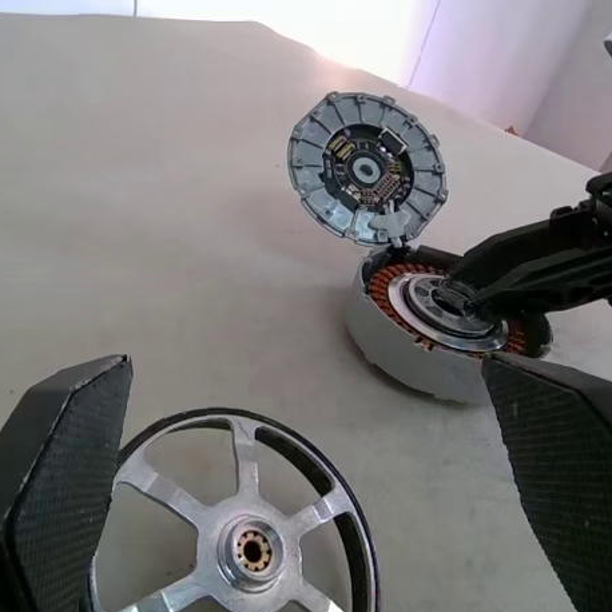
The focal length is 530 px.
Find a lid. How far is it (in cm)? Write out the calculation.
Pixel: (366, 170)
Edge pixels: (306, 116), (427, 223)
Apparent size = sqrt((427 - 306)^2 + (223 - 116)^2) = 162 px
Actual size ≈ 7.8 cm
Distance = focal length * actual size / apparent size = 530 * 7.8 / 162 = 25.5 cm
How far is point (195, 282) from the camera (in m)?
0.242
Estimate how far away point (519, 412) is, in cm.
9.2
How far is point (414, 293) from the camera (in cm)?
23.3
